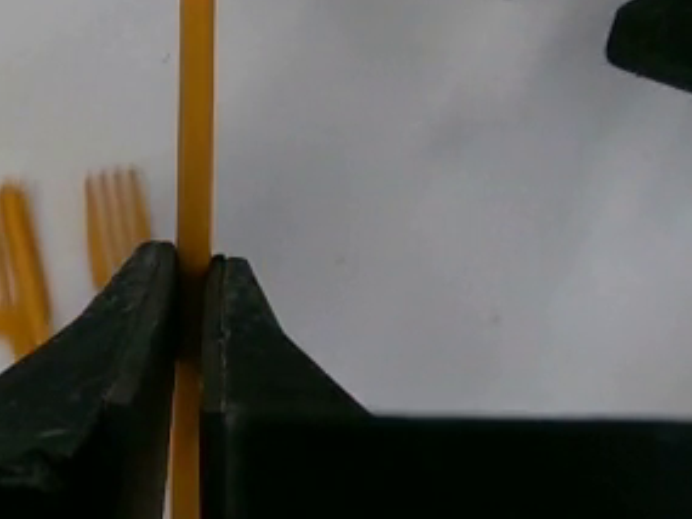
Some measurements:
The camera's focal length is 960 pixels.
What's the camera depth reading for pixel x=66, y=56? Report lengths in inches. Just the number.
12.6

Depth difference? pixel x=576, y=127 vs. pixel x=173, y=120. Report lengths in inches. Just the number.
2.2

Can you tell how far pixel x=312, y=124 is from the camera? Report lengths in inches. Just the number.
13.8

